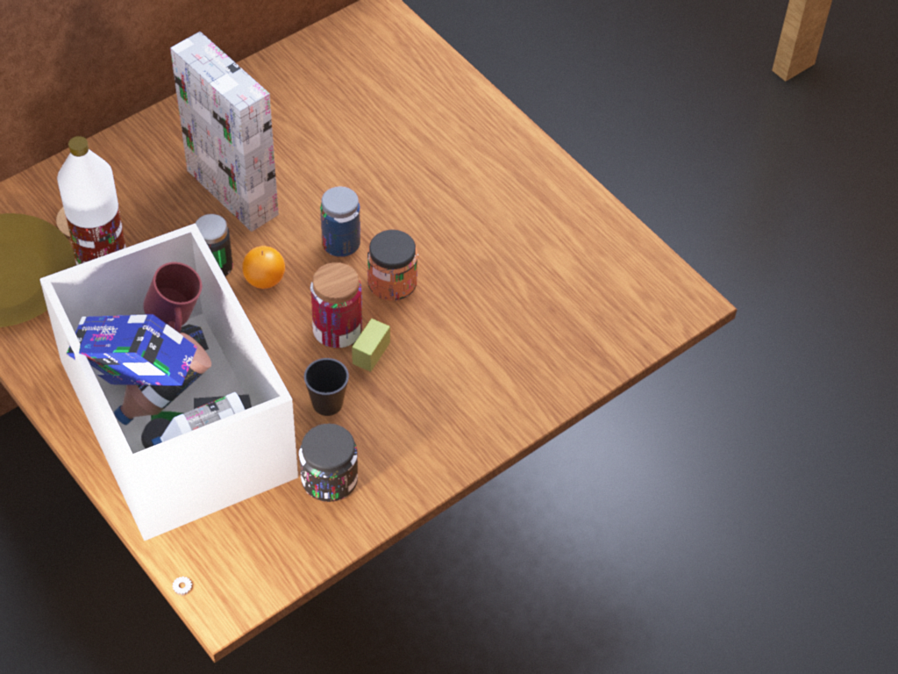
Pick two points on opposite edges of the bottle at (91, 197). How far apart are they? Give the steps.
True size ≈ 8.4 cm
Endpoints: (63, 204), (115, 192)
Apparent size = √((115 - 63)² + (204 - 192)²) = 53 px
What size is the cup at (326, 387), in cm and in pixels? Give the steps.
True size ≈ 9.3 cm
Endpoints: (326, 358), (326, 415)
Apparent size = 415 - 358 = 57 px
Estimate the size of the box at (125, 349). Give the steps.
True size ≈ 17.7 cm
Endpoints: (79, 349), (195, 349)
Apparent size = 195 - 79 = 116 px
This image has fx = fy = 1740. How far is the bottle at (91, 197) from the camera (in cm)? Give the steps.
Depth = focal length × true size / apparent size = 1740 × 8.4 / 53 = 275.8 cm
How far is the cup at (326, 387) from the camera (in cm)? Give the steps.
Depth = focal length × true size / apparent size = 1740 × 9.3 / 57 = 283.9 cm
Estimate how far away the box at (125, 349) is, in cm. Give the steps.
Depth = focal length × true size / apparent size = 1740 × 17.7 / 116 = 265.5 cm
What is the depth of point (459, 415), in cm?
285.5
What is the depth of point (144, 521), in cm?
265.9
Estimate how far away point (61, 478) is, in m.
3.504
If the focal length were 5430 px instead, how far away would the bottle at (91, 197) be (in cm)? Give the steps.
Depth = focal length × true size / apparent size = 5430 × 8.4 / 53 = 860.6 cm
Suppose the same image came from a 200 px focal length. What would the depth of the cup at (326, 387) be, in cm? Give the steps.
Depth = focal length × true size / apparent size = 200 × 9.3 / 57 = 32.6 cm
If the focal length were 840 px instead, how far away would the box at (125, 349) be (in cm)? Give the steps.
Depth = focal length × true size / apparent size = 840 × 17.7 / 116 = 128.2 cm
